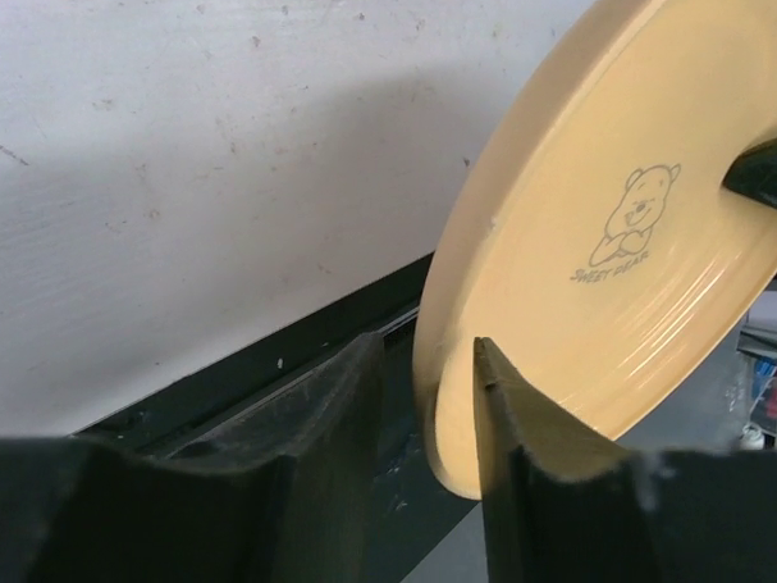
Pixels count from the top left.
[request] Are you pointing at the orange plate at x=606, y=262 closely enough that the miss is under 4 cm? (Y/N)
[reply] N
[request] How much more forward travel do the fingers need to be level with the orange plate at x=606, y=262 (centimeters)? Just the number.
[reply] 4.4
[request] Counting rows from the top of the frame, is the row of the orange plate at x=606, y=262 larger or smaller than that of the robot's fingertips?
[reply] smaller
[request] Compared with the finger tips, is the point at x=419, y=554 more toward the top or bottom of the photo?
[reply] bottom
